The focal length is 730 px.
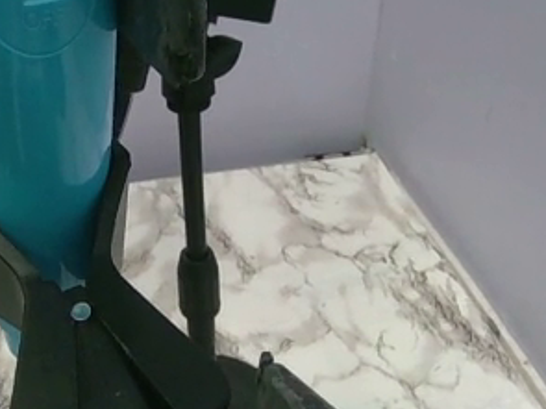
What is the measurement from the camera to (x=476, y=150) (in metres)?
0.614

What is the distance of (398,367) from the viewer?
543 millimetres

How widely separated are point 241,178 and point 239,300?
0.601 feet

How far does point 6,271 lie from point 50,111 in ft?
0.120

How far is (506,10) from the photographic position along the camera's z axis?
55.4cm

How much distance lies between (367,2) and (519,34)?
0.237 m

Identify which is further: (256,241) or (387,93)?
(387,93)

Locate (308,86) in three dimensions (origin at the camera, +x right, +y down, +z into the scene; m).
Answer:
(0.033, -0.121, 0.785)

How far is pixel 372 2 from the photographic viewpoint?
75.4 cm

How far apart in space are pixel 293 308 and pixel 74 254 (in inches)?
17.82

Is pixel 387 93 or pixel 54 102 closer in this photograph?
pixel 54 102

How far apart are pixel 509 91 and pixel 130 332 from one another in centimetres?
48.2

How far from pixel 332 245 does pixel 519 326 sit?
167mm

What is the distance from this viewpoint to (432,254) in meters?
0.653

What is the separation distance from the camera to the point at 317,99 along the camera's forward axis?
2.613 ft

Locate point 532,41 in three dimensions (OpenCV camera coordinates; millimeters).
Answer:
(169, -106, 529)

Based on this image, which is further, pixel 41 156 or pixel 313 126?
pixel 313 126

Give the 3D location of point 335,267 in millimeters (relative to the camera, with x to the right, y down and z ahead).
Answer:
(52, 55, 635)

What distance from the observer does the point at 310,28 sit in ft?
2.462

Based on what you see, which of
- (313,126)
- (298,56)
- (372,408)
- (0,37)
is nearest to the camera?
(0,37)

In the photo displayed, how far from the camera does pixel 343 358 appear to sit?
548 mm

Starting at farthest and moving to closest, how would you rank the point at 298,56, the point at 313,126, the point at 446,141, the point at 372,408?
1. the point at 313,126
2. the point at 298,56
3. the point at 446,141
4. the point at 372,408

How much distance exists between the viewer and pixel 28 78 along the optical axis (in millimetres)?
114
